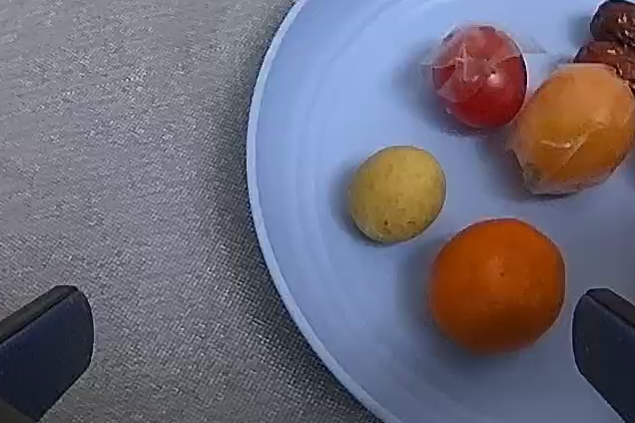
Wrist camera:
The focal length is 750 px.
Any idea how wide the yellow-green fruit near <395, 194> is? Roughly 1.1in.
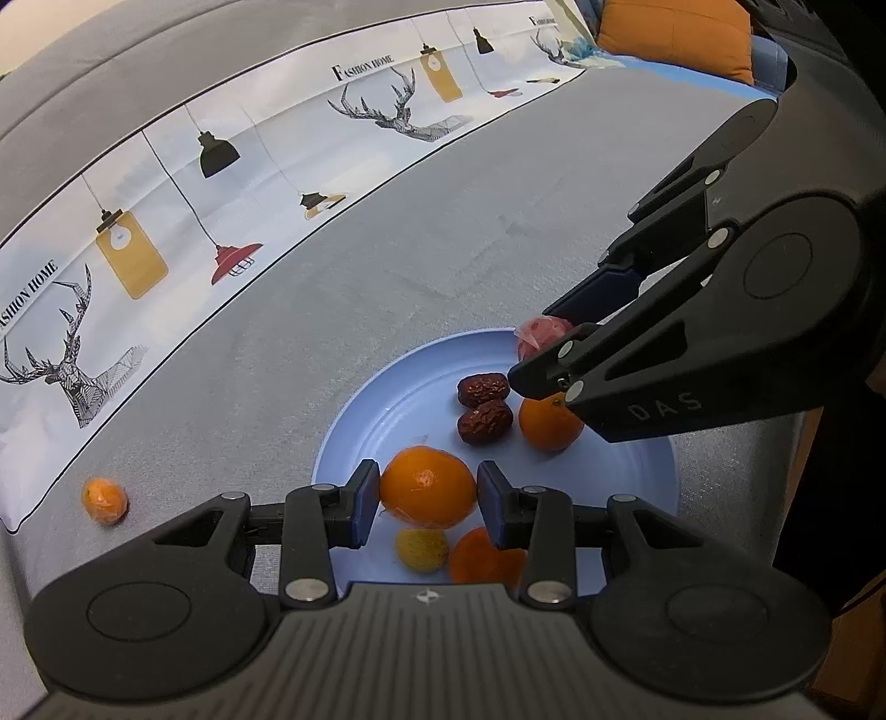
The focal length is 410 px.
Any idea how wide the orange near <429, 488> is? Roughly 1.4in.
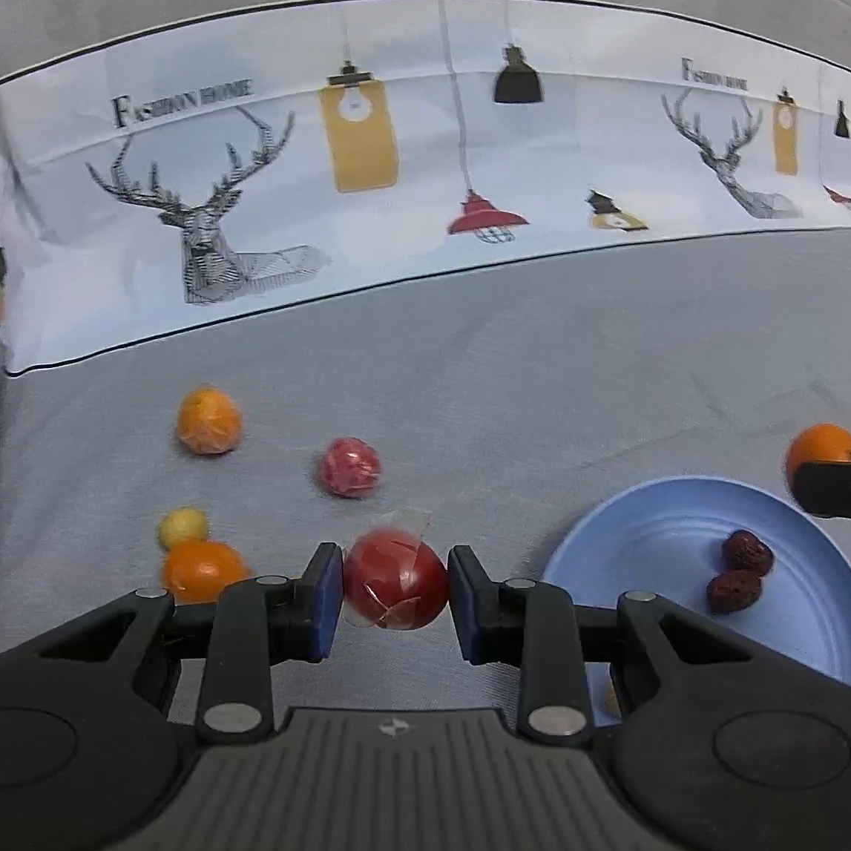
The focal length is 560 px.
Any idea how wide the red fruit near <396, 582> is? Roughly 1.2in.
